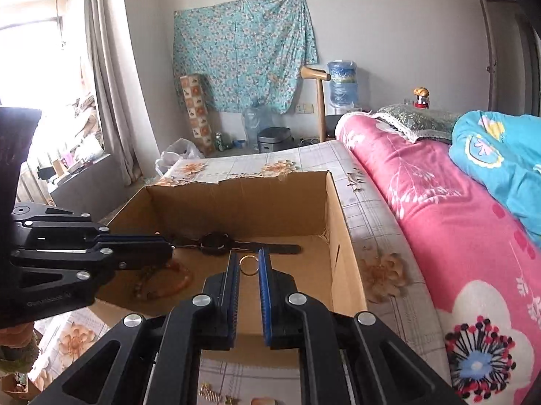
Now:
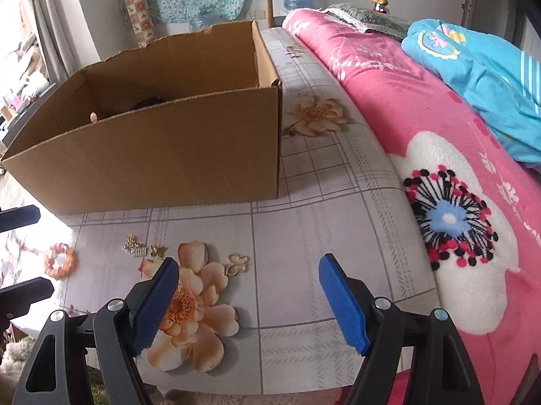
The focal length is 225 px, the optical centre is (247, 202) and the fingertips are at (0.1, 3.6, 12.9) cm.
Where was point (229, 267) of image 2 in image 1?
out of view
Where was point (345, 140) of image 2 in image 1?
[403, 305]
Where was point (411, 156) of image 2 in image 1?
[456, 310]
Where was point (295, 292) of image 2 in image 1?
out of view
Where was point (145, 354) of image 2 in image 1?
out of view
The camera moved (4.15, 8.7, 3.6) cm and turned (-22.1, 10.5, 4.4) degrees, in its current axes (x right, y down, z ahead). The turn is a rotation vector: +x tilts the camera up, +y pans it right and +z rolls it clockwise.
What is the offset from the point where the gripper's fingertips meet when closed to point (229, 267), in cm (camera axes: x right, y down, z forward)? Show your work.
Same point in image 1: out of view, so can't triangulate
Depth ≈ 17.6 cm
Right of the camera = (x - centre x) * depth / focal length = (229 - 247) * 17.6 / 225 = -1.4 cm
Down from the camera = (y - centre y) * depth / focal length = (267 - 202) * 17.6 / 225 = 5.1 cm
From the fingertips = (right, down, depth) - fingertips = (-1.4, 5.1, 17.6) - (0.1, 3.6, 12.9) = (-1.5, 1.5, 4.7) cm
Would closing now pinch that exact spot? no
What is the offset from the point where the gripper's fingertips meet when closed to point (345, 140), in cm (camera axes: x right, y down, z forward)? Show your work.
Same point in image 1: (403, 305)
Lens distortion: too large to triangulate
Depth ≈ 21.9 cm
Right of the camera ≈ 10.5 cm
Down from the camera ≈ -6.7 cm
From the fingertips = (right, down, depth) - fingertips = (10.5, -6.7, 21.9) - (0.1, 3.6, 12.9) = (10.4, -10.3, 9.0) cm
Would closing now pinch that exact spot? no
